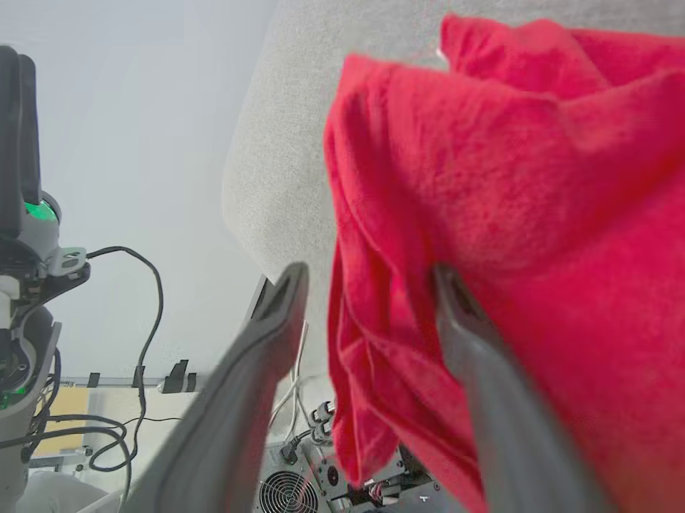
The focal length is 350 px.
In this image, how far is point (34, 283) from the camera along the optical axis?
190 millimetres

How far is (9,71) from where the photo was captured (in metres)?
0.161

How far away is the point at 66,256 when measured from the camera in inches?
9.06

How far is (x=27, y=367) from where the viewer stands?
22.9 cm

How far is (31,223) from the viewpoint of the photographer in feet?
0.603

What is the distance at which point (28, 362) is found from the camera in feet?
0.746

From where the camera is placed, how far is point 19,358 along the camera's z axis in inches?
8.73

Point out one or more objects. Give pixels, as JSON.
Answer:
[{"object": "fan box", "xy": [288, 491]}, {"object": "red cloth", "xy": [589, 213]}]
